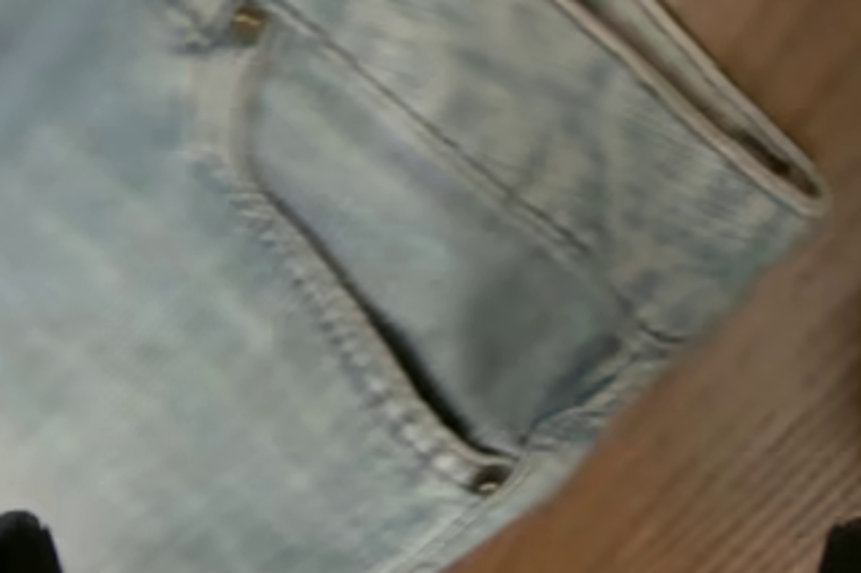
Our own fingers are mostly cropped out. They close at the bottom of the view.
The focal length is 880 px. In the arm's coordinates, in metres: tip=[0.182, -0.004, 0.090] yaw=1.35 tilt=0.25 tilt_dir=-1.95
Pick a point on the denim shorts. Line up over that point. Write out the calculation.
Denim shorts: at (184, 181)
Spot straight below the gripper: (547, 255)
Error right in the image ~ -0.088 m
Error up in the image ~ 0.003 m
Image right, in the arm's axes = (cos(yaw), sin(yaw)) = (cos(1.35), sin(1.35)) = (0.219, 0.976)
Image up, in the arm's axes = (-sin(yaw), cos(yaw)) = (-0.976, 0.219)
Move = error right * image right + error up * image up = -0.088 * (0.219, 0.976) + 0.003 * (-0.976, 0.219) = (-0.022, -0.085) m
New position = tip + move = (0.182, -0.004) + (-0.022, -0.085) = (0.160, -0.089) m
Length of the move = sqrt((-0.022)**2 + (-0.085)**2) = 0.088 m
Lined up before moving (within 0.02 m)? 0.088 >= 0.02, so no
